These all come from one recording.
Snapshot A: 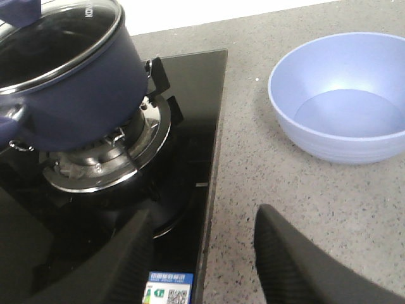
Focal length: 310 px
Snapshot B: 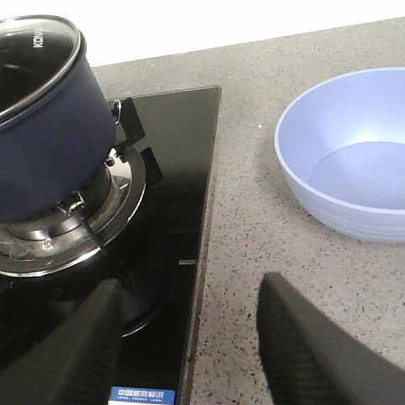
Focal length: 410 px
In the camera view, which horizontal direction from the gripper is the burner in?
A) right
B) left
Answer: B)
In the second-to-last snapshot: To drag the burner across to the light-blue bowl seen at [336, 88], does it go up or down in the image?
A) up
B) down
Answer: A)
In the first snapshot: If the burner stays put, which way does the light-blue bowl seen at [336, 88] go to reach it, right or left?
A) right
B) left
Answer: B)
